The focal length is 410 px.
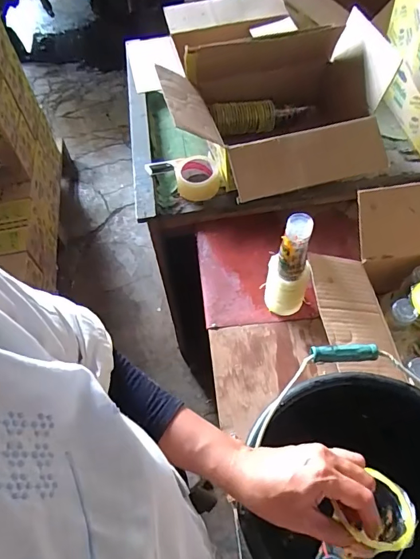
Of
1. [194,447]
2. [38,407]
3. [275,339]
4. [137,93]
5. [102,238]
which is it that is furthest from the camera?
[102,238]

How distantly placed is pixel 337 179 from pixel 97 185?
136.4 centimetres

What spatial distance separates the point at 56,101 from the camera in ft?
7.806

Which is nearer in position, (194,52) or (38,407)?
(38,407)

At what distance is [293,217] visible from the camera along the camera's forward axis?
0.657 m

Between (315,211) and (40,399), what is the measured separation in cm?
82.5

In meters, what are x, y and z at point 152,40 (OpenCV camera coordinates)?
(-0.152, -0.626, 1.079)

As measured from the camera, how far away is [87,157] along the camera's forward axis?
2083 mm

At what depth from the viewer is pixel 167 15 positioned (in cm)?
107.0

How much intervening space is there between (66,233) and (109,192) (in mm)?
281

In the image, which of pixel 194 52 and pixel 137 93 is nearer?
pixel 194 52

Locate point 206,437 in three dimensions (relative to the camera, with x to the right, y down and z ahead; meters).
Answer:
(-0.003, 0.149, 0.384)

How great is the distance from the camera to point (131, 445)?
245 mm

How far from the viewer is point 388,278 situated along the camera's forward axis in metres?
0.744

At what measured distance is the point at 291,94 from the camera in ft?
3.372

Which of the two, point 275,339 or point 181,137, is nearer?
point 275,339

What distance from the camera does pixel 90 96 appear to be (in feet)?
7.737

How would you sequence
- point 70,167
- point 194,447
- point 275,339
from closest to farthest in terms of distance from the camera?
point 194,447 < point 275,339 < point 70,167

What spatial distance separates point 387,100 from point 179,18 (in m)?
0.583

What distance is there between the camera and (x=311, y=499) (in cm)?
34.1

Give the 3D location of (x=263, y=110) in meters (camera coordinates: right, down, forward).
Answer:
(0.129, -0.404, 0.981)

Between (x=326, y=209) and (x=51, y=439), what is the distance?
833mm

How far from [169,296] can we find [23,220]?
0.624 m
